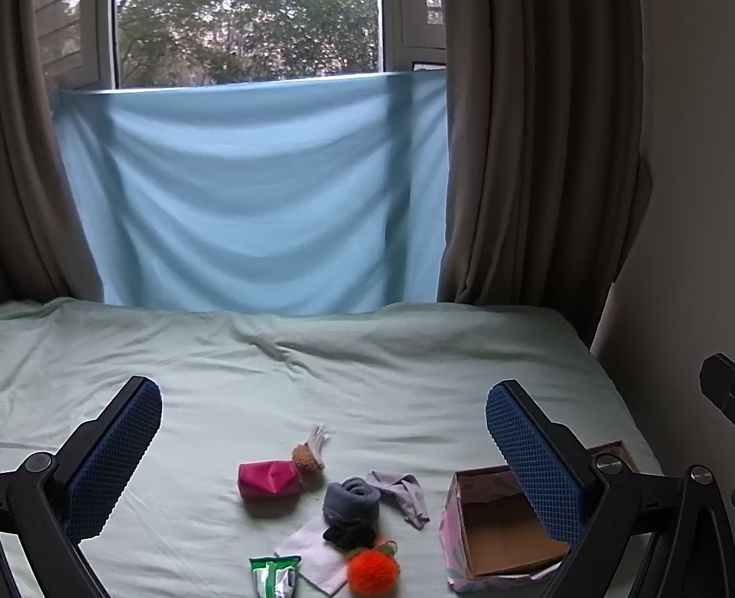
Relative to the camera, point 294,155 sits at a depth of 102.8 centimeters.
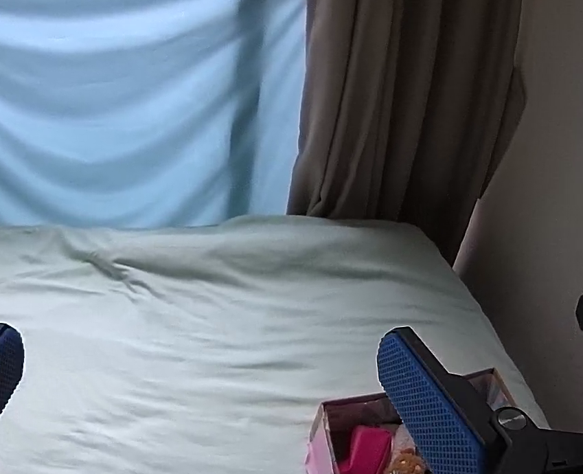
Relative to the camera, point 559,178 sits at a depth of 84.0 centimeters.
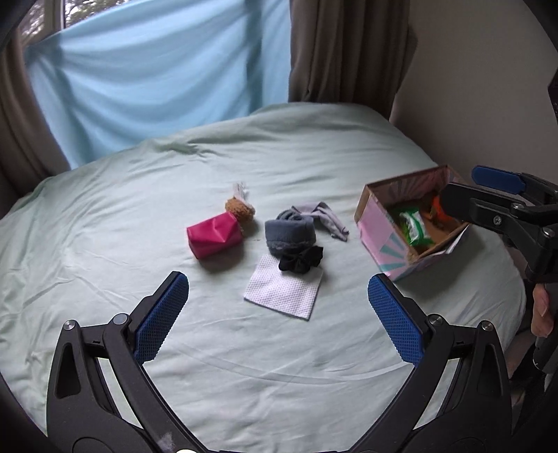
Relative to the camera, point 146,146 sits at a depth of 62.4 centimeters.
